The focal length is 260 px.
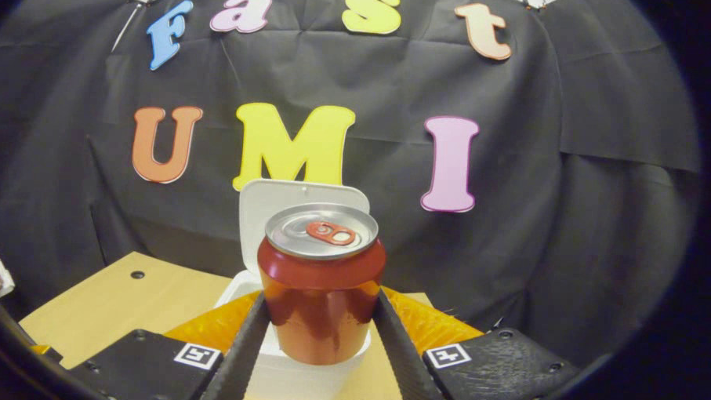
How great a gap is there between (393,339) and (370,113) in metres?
0.674

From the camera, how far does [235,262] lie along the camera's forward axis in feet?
2.443

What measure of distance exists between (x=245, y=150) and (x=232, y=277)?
1.636 ft

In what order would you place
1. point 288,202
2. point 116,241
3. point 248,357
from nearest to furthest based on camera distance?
point 248,357 → point 288,202 → point 116,241

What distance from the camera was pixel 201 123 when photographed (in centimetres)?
64.7

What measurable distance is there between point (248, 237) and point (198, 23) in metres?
0.909

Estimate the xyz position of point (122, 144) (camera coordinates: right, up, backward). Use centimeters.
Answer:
(-86.9, 22.0, -60.9)

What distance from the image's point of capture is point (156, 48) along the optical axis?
0.552 meters

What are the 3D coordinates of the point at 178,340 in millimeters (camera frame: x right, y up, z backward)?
(-62, -62, -61)

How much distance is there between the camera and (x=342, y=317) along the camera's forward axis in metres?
0.107

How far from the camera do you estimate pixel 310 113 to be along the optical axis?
0.662 metres

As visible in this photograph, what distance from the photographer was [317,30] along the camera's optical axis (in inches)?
24.42

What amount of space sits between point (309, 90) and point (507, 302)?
1101mm

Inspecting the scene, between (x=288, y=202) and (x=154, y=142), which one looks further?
(x=154, y=142)

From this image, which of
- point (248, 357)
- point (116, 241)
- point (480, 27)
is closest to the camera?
point (248, 357)

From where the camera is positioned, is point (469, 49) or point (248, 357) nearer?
point (248, 357)

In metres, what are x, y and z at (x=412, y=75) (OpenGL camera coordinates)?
(0.185, 0.417, -0.655)

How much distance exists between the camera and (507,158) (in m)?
0.680

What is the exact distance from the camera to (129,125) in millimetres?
604

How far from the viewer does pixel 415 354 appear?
0.244ft

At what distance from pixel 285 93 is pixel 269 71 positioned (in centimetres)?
10.4

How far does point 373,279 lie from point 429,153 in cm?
63.8

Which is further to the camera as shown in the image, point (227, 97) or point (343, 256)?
point (227, 97)
